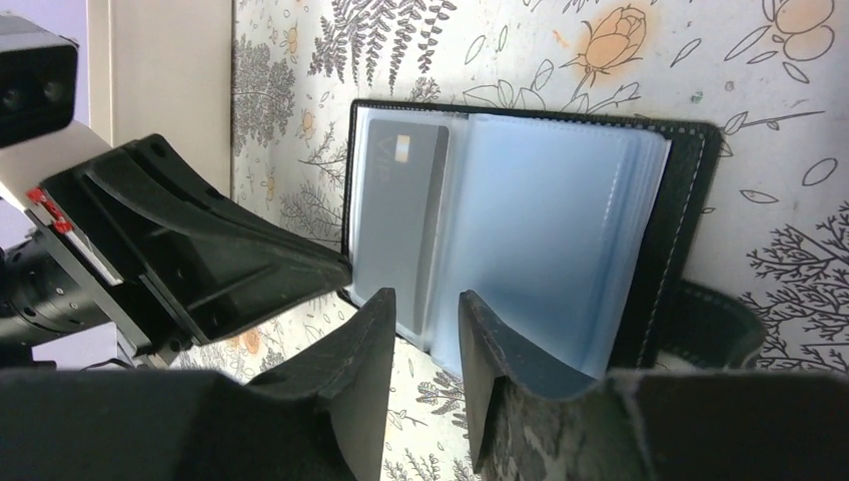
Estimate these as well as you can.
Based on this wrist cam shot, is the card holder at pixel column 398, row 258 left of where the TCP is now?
yep
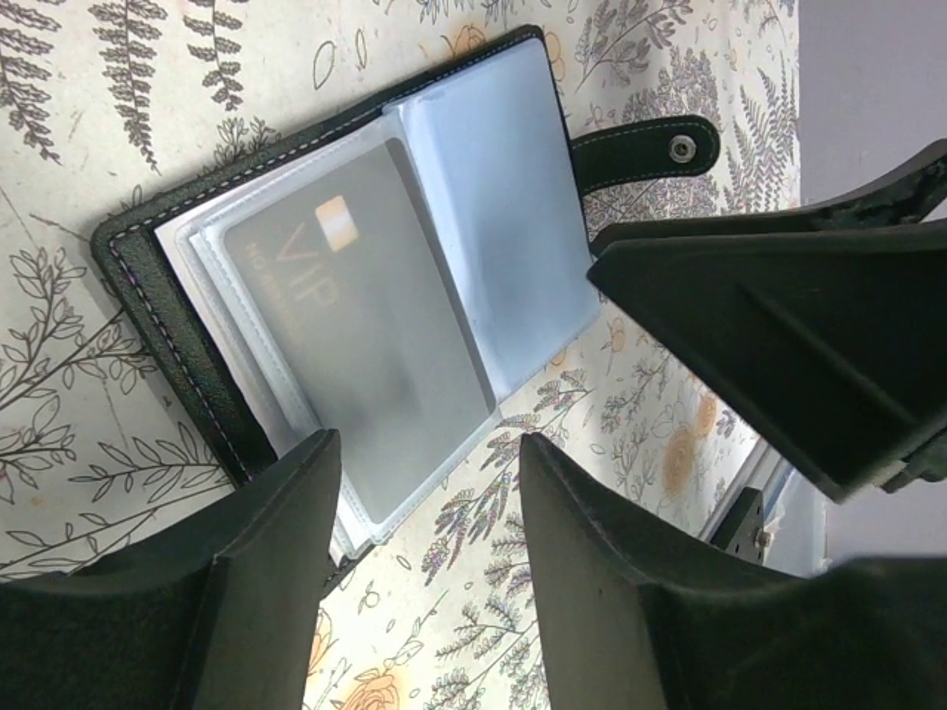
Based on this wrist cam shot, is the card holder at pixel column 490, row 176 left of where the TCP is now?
nope
